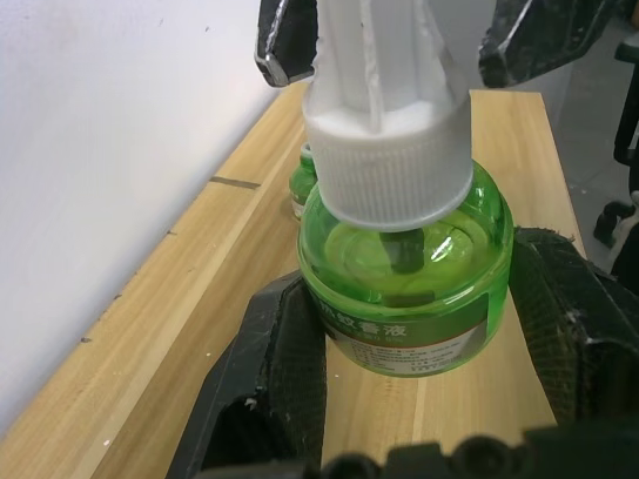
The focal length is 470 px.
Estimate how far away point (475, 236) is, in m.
0.08
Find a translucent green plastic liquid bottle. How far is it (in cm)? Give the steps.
Position in the image: (411, 301)
Edges: (311, 290), (509, 260)
Size in pixels = √((509 - 311)² + (290 - 260)²) = 200 px
Actual size ≈ 3.6 cm
Depth = focal length × actual size / size in pixels = 470 × 3.6 / 200 = 8.5 cm
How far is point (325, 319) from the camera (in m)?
0.09
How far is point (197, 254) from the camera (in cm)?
28.5
